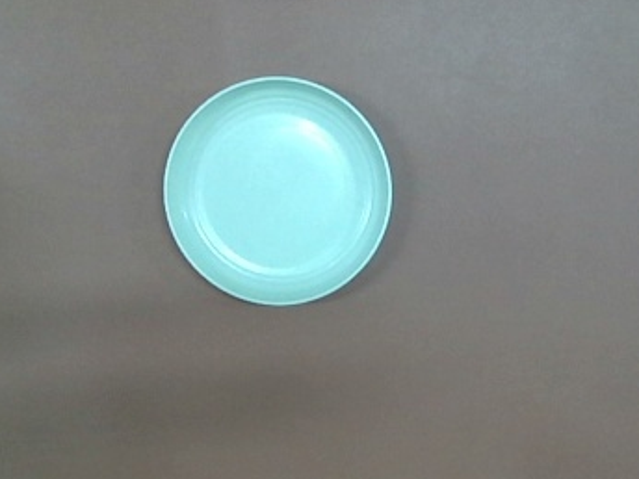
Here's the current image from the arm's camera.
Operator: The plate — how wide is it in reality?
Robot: Roughly 19.7 centimetres
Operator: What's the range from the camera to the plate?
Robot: Roughly 63.4 centimetres
